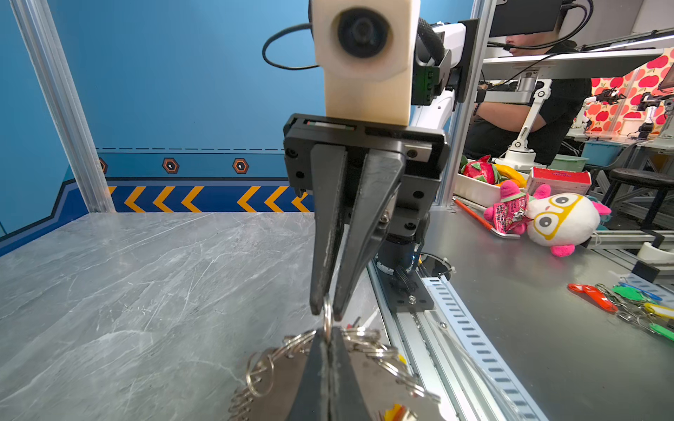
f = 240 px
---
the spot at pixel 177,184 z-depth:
69 centimeters.
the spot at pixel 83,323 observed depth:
32 centimeters.
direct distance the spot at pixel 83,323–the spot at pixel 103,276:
11 centimeters.
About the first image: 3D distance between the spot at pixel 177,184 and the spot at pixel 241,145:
22 centimeters.
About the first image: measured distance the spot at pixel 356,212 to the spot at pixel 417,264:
34 centimeters.
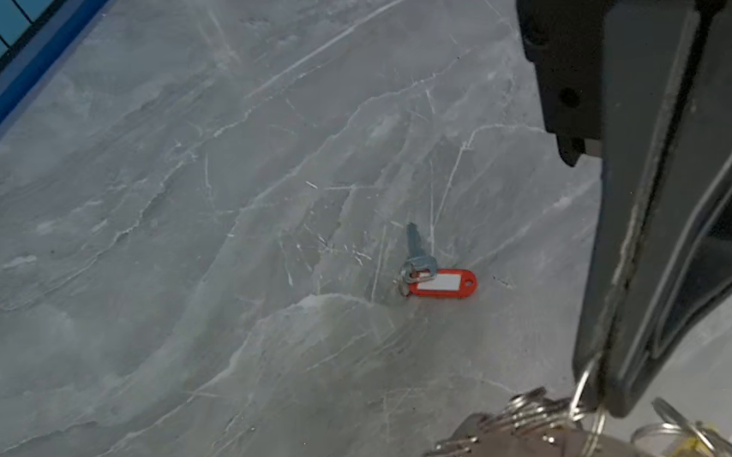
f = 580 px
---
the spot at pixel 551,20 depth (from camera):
14 centimeters.
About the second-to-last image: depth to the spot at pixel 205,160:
67 centimeters.
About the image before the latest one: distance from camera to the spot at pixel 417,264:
42 centimeters.
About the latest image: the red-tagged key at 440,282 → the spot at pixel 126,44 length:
43 centimeters.
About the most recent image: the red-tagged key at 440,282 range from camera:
41 centimeters.
